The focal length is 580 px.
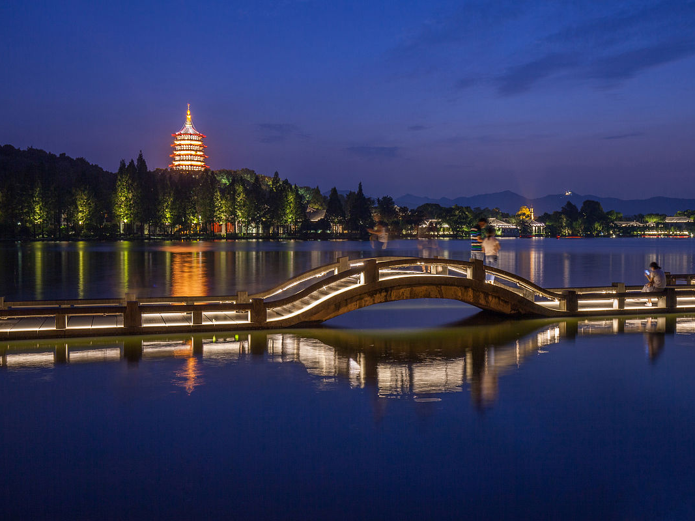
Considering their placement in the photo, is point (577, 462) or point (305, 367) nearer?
point (577, 462)

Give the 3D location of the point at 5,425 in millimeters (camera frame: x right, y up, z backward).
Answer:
(-5697, -2753, -9745)

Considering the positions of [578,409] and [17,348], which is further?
[17,348]

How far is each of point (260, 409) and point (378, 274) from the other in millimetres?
9509

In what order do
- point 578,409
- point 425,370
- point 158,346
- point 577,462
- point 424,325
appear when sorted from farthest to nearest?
1. point 424,325
2. point 158,346
3. point 425,370
4. point 578,409
5. point 577,462

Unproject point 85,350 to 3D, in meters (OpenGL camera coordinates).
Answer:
(-6.99, -2.39, -15.57)

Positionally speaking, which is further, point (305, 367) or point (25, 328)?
point (25, 328)

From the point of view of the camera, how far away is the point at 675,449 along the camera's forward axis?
901 centimetres

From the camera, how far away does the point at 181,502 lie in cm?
717

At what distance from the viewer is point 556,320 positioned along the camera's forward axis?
2145cm

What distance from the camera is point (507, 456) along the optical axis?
8615 mm

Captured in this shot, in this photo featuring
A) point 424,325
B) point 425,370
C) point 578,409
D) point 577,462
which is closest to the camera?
point 577,462

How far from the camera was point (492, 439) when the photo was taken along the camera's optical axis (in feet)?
30.4

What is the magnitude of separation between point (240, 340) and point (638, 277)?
140 feet

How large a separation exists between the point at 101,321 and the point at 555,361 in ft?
44.8

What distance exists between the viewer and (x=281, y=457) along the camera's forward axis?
8.51 metres

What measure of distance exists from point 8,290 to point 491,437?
32533 millimetres

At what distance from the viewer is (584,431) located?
980 cm

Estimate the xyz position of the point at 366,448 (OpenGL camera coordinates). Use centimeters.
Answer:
(29, -285, -885)

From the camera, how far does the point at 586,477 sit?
804 centimetres

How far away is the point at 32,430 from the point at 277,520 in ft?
16.8

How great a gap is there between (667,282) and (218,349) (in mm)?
23718

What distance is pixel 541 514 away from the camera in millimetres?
7041
